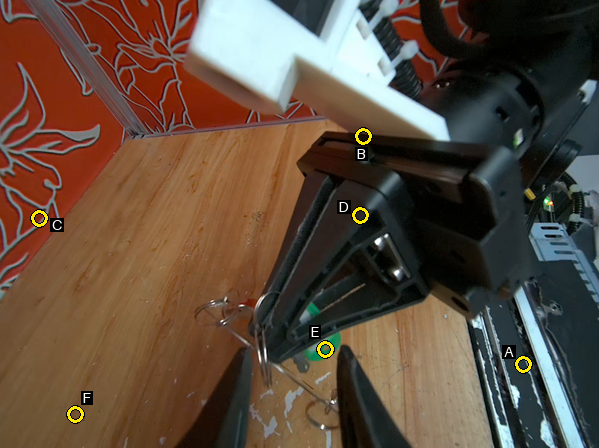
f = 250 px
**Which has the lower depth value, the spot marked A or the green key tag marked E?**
The green key tag marked E

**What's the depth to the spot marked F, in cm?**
29.6 cm

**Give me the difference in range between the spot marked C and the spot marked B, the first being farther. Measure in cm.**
38.1 cm

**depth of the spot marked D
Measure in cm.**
9.2 cm

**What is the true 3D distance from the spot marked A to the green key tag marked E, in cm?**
23.9 cm

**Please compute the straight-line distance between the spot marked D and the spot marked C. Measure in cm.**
69.4 cm

